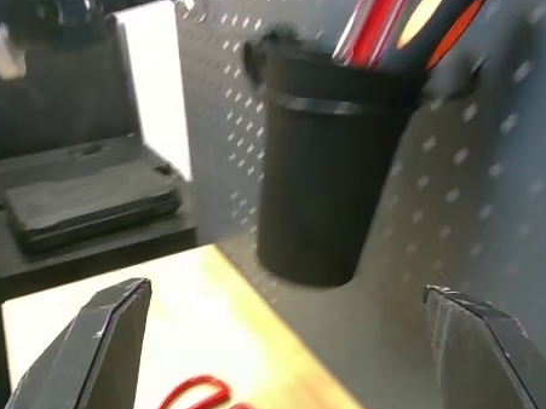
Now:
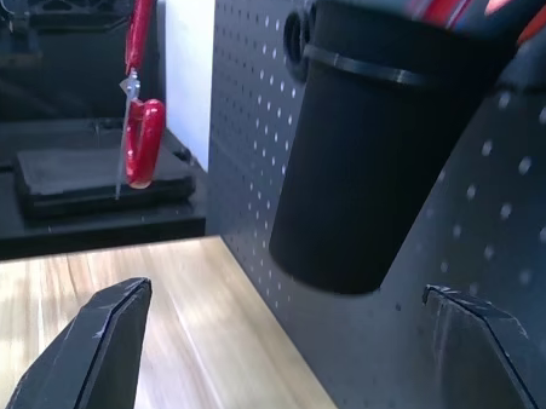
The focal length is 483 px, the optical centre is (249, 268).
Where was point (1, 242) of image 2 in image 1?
[6, 280]
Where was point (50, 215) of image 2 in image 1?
[47, 247]
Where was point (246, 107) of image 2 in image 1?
[218, 123]
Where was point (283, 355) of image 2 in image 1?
[286, 346]
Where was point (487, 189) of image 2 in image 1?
[434, 178]
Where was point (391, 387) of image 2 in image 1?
[384, 361]
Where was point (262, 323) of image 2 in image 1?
[262, 320]
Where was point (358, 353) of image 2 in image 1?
[352, 335]
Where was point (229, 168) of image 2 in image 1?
[211, 181]
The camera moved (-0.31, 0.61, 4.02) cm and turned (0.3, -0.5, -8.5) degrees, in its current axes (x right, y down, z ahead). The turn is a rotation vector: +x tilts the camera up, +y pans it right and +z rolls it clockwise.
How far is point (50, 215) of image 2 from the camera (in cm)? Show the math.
In image 1: (47, 247)
Lens distortion: small
Corrected for the turn = (47, 247) rotated by (-0.3, 0.5, 8.5) degrees = (57, 220)
Disparity in x = 57 - 50 = 7 px, too small to triangulate
Estimated depth: about 88.3 cm
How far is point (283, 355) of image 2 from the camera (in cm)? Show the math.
In image 1: (286, 346)
Lens distortion: small
Corrected for the turn = (286, 346) rotated by (-0.3, 0.5, 8.5) degrees = (278, 354)
Disparity in x = 278 - 283 = -5 px, too small to triangulate
Estimated depth: about 48.4 cm
